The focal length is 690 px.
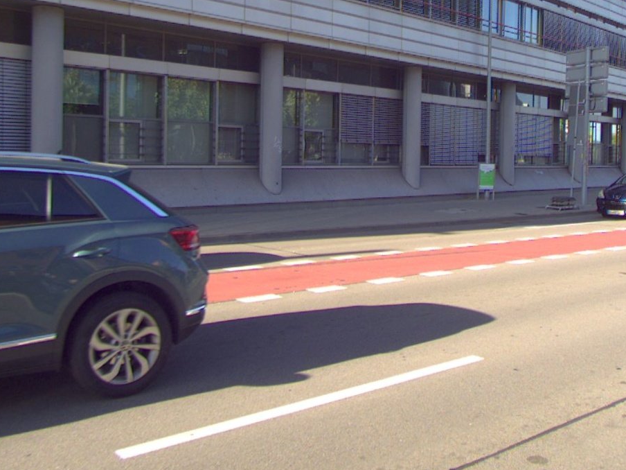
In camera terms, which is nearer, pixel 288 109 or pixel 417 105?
pixel 288 109

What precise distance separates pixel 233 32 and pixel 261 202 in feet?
13.9

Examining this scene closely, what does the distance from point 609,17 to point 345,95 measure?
17.2m

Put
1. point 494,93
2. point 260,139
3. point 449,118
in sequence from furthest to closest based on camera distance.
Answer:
point 494,93 > point 449,118 > point 260,139

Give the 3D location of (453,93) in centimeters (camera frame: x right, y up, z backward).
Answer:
(520, 498, -2468)

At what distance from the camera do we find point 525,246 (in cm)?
1256

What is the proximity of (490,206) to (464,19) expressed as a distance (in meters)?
6.64

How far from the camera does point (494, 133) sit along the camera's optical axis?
87.1ft

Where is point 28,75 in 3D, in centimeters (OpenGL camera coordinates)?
(-599, 325, -1459)

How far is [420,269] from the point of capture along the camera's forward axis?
9.92 m

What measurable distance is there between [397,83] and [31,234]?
64.2 feet

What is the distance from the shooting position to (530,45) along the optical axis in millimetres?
25698

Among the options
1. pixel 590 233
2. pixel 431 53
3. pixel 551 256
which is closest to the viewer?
pixel 551 256

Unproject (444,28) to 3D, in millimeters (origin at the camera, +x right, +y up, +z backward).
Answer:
(4331, 6556, -21966)

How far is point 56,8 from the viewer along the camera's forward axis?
14116 mm

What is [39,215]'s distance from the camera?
4.35 m

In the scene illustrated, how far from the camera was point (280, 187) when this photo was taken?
18.6 m

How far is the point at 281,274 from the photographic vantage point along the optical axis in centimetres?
949

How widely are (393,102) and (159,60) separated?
8686mm

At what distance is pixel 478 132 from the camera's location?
2574 cm

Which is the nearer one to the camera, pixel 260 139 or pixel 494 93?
pixel 260 139

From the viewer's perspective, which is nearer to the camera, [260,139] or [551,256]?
[551,256]

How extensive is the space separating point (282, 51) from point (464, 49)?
7.66 metres
